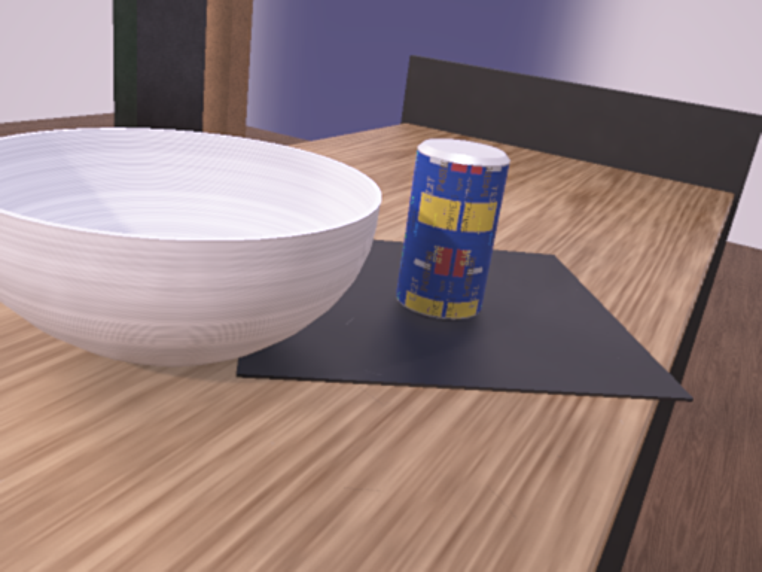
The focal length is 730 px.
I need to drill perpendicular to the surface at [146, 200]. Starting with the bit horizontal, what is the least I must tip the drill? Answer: ~28°
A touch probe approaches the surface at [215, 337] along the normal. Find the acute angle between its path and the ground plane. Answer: ~33°
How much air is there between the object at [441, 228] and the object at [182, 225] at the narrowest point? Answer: ~2 inches
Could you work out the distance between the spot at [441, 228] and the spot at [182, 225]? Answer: ~7 inches
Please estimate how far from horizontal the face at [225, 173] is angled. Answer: ~79°
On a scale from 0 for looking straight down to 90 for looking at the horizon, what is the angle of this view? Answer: ~68°
